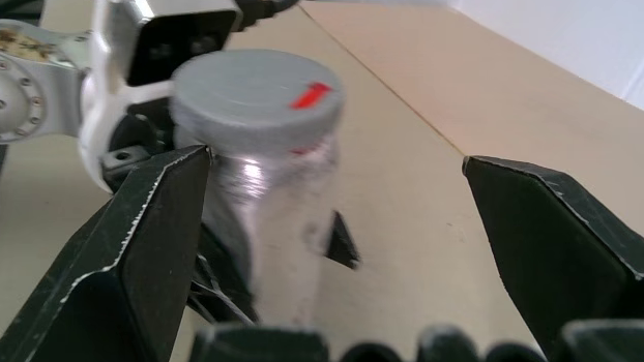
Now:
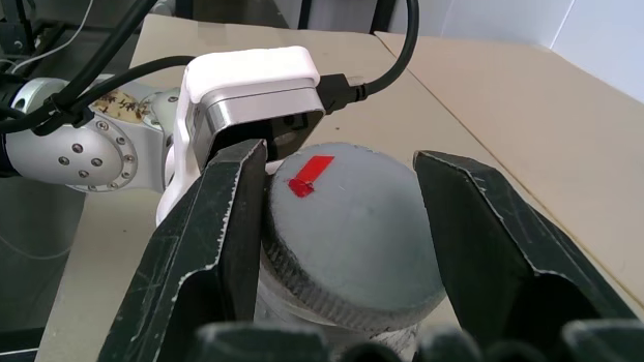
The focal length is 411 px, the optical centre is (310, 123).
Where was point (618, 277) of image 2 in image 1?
hidden
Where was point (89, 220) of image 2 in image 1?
[5, 198]
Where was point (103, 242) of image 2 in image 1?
[23, 217]
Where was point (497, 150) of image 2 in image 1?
[416, 100]
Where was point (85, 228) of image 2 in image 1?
[1, 205]
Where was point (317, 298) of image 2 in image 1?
moved
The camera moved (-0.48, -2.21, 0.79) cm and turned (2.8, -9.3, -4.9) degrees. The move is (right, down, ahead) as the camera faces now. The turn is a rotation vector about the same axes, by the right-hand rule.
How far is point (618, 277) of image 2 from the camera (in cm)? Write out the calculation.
In image 1: hidden, so can't triangulate
Estimated depth ≈ 34.7 cm
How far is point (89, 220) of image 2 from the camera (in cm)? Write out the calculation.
In image 1: (5, 198)
Lens distortion: small
Corrected for the turn = (5, 198) rotated by (-2.8, 9.3, 4.9) degrees = (91, 189)
Disparity in y = 189 − 220 = -31 px
Pixels from centre = 189 − 123 = 66 px
Depth = (focal length × move down − pixels from centre × move ahead) ÷ disparity = (411 × (-2.21) − 66 × 0.79) ÷ (-31) = (-908.31 − 52.14) ÷ (-31) = -960.45 ÷ (-31) = 31.0 cm
